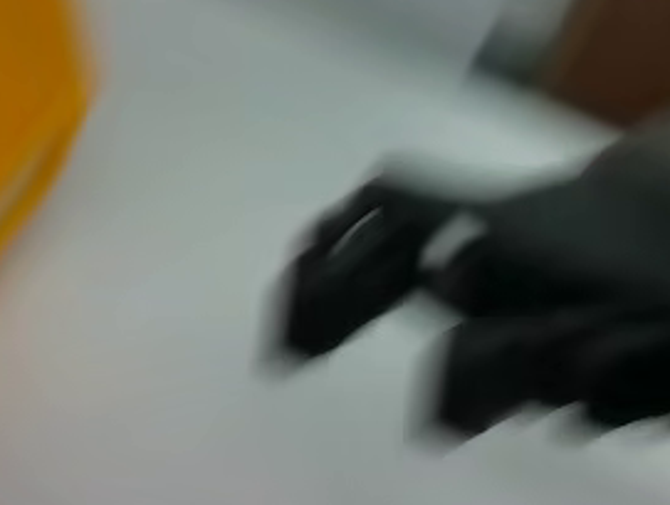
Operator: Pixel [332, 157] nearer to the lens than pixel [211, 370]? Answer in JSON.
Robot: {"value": false}
